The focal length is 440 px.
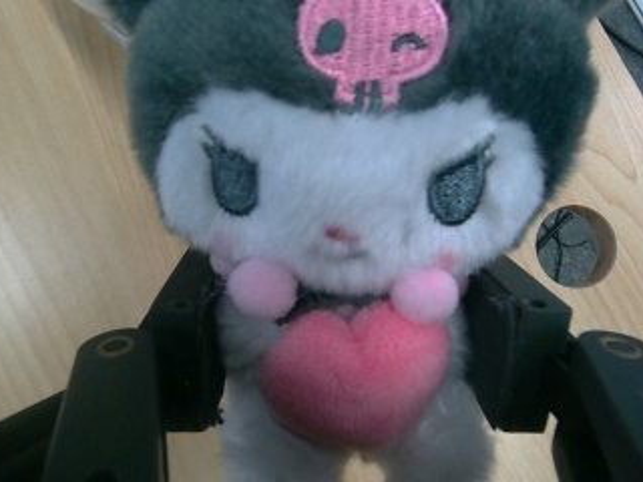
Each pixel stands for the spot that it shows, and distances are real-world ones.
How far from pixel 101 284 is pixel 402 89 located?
228 mm

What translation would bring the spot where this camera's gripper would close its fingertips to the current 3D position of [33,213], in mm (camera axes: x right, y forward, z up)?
(-168, 127, 24)

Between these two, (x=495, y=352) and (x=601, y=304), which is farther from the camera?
(x=601, y=304)

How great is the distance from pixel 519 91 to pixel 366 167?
0.081 ft

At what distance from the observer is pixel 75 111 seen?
0.805 ft

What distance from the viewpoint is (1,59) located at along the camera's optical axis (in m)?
0.243

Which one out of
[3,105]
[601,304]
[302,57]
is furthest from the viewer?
[601,304]

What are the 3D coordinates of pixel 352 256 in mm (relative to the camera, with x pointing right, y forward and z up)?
(5, 72, -2)

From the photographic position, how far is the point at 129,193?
0.245 m

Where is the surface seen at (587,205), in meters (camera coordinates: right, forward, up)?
(0.161, 0.273, 0.021)

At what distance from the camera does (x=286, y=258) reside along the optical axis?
7.2 centimetres

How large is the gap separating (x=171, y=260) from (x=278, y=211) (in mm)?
193

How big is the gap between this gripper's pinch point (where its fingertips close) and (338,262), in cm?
4.1

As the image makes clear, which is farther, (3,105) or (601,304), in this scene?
(601,304)

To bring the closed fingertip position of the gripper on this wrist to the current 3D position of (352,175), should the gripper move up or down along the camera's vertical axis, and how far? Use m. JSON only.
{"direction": "up", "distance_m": 0.018}

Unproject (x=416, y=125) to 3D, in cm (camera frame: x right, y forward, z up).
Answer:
(1.4, 6.5, 1.7)

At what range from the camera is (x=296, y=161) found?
2.57 inches

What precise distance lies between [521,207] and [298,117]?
3.8 centimetres

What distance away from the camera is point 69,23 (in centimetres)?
24.8

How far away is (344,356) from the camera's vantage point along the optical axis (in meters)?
0.073

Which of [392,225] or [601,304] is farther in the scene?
[601,304]

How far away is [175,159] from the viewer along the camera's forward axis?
68 millimetres

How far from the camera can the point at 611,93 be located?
0.278 meters

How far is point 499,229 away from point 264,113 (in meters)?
0.042

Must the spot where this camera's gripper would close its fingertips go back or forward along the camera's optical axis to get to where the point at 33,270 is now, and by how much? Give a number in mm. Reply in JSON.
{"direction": "forward", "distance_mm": 125}

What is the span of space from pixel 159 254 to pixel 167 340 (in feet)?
0.602

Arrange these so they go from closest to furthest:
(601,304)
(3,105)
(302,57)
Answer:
(302,57) → (3,105) → (601,304)
